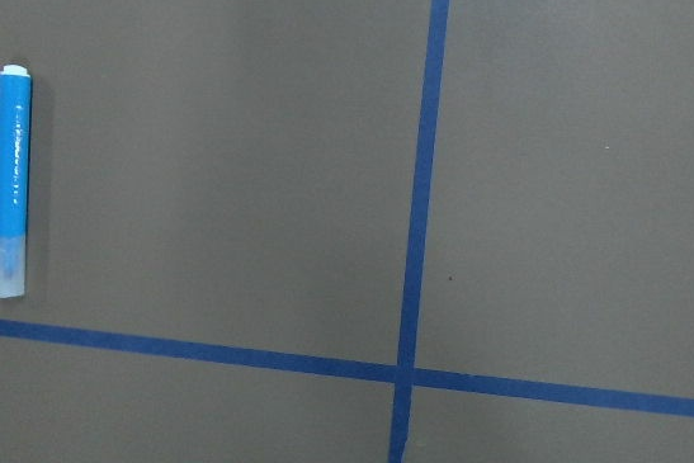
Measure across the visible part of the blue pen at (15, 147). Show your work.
True span ≈ 13.5 cm
Edge pixels: (15, 65), (15, 296)
Span in pixels = 296 - 65 = 231 px
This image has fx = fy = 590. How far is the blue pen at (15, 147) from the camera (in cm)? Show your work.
Depth = focal length · true span / span in pixels = 590 · 13.5 / 231 = 34.5 cm
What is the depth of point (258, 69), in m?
0.341
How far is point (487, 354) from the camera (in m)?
0.331
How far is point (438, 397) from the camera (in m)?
0.332
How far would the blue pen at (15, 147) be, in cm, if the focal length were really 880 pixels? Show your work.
Depth = focal length · true span / span in pixels = 880 · 13.5 / 231 = 51.4 cm
